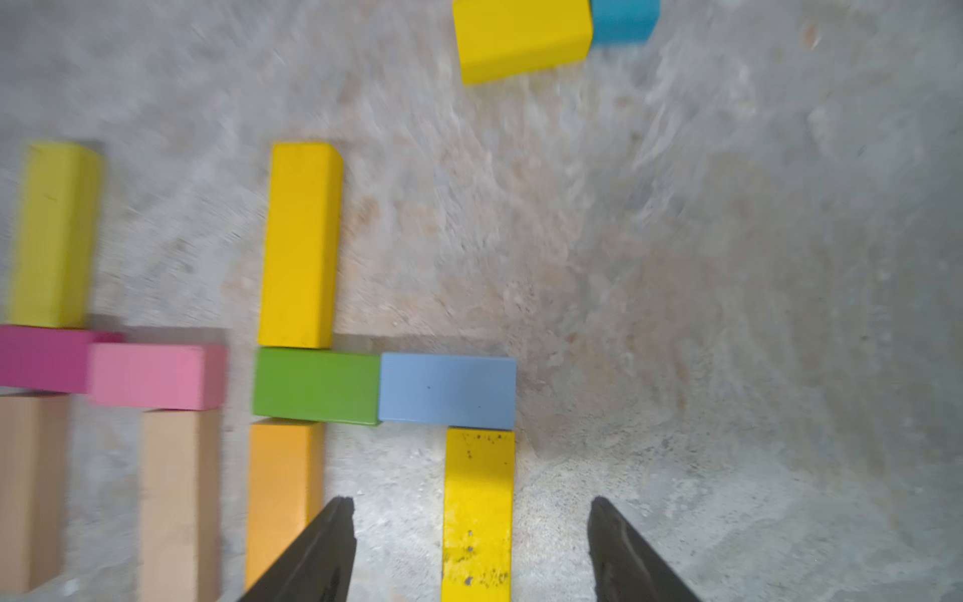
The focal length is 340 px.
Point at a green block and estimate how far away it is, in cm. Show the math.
Pixel: (316, 385)
Edges: (255, 381), (378, 389)
Size in the image = sqrt((378 - 255)^2 + (389 - 381)^2) = 123 px
True size: about 6.0 cm
Distance = focal length * true size / size in the image = 340 * 6.0 / 123 = 16.6 cm
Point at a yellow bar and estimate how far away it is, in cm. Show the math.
Pixel: (306, 164)
Edges: (294, 346), (309, 143)
Size in the image = sqrt((309 - 294)^2 + (346 - 143)^2) = 204 px
True size: about 9.1 cm
Distance = focal length * true size / size in the image = 340 * 9.1 / 204 = 15.2 cm
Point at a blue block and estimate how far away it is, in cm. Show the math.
Pixel: (436, 390)
Edges: (379, 388), (515, 394)
Size in the image = sqrt((515 - 379)^2 + (394 - 388)^2) = 136 px
True size: about 6.1 cm
Distance = focal length * true size / size in the image = 340 * 6.1 / 136 = 15.2 cm
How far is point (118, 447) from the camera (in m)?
0.181
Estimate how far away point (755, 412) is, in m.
0.150
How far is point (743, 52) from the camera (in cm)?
16.0
